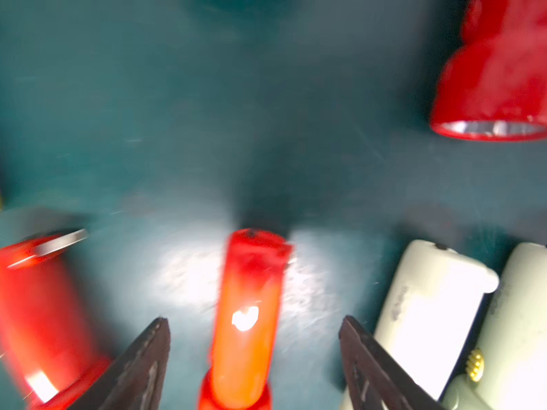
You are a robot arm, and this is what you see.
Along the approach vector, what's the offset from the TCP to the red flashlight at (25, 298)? Roughly 3.1 centimeters ahead of the tips.
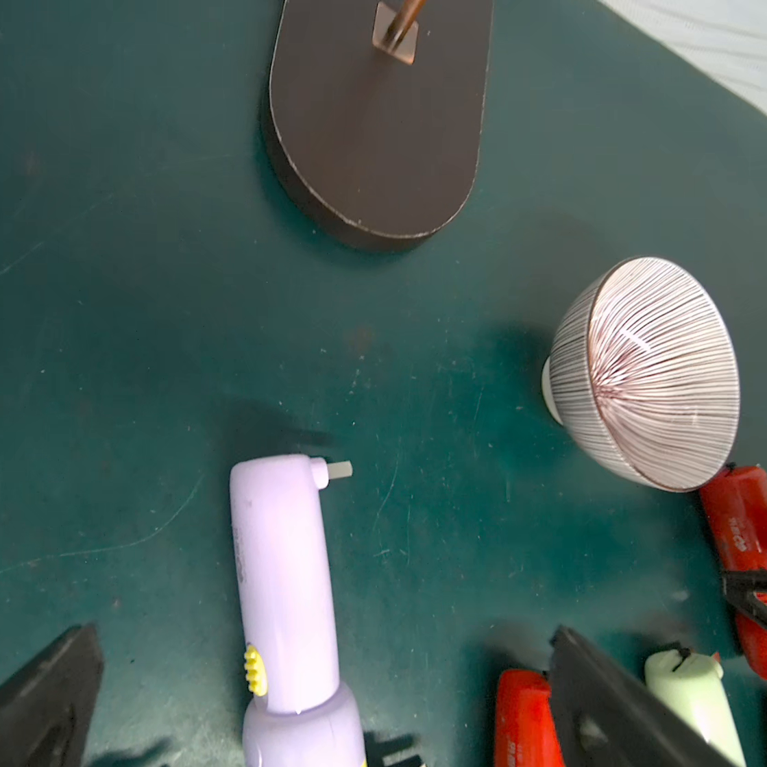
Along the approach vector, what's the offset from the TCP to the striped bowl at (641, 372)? Roughly 18.8 centimeters ahead of the tips.
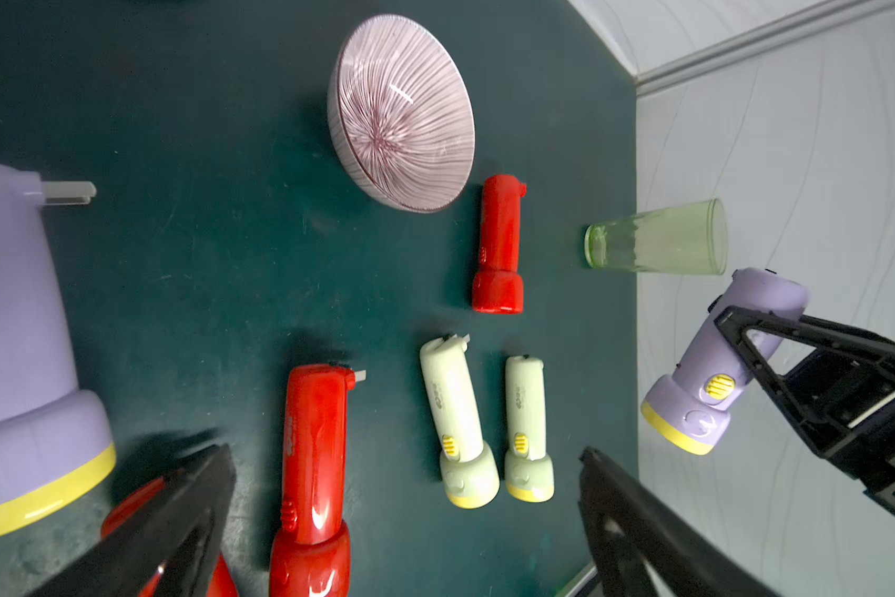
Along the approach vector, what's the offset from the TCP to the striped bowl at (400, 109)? Roughly 21.9 centimeters ahead of the tips.
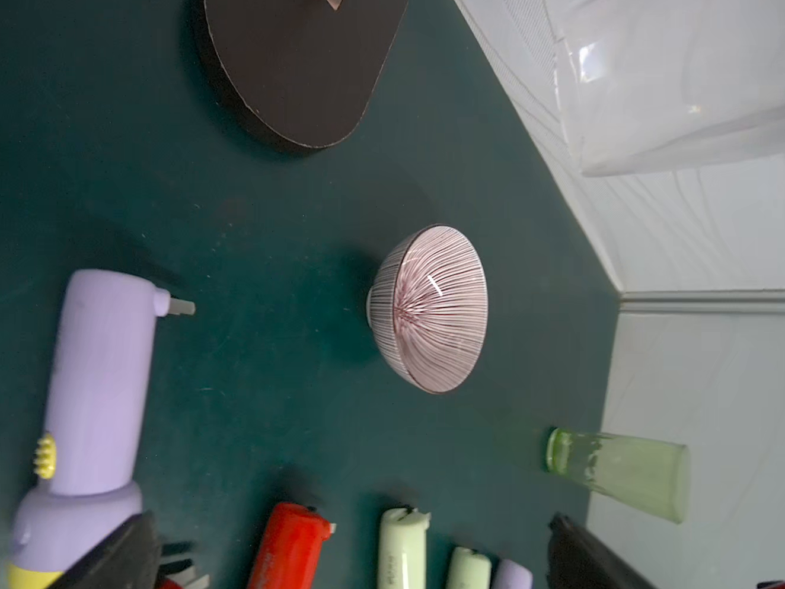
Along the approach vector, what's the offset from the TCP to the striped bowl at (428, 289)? Roughly 23.9 centimeters ahead of the tips.
